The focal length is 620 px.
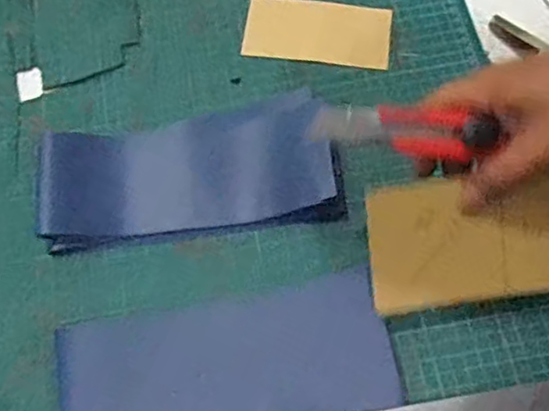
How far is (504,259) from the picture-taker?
40.3 cm

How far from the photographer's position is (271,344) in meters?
0.433

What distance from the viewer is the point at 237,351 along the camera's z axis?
1.411 feet

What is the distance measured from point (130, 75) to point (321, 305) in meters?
0.241

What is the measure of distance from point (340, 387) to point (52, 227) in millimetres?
228

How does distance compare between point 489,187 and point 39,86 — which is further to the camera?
point 39,86

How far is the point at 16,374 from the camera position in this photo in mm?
425

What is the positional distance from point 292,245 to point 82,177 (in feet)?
0.544

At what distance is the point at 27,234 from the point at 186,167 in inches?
5.06

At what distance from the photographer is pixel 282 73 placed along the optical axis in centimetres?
50.1

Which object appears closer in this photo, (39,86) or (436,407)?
(436,407)

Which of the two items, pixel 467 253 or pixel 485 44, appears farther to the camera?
pixel 485 44

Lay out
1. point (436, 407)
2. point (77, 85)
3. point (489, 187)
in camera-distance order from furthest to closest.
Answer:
point (77, 85) > point (436, 407) > point (489, 187)

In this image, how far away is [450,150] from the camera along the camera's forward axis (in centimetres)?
37.0

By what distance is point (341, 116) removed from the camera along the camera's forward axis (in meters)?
0.367

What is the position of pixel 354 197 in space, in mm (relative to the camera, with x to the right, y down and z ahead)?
(57, -6, 450)

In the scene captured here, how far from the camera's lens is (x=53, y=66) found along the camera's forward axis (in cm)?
51.0

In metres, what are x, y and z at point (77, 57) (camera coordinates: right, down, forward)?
(-0.165, -0.124, 0.511)

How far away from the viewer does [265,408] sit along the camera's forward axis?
417mm

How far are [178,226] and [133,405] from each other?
0.418 feet

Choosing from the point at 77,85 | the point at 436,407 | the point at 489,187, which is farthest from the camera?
the point at 77,85

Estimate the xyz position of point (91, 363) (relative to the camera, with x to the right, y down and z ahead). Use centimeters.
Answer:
(-12.5, 10.8, 42.4)
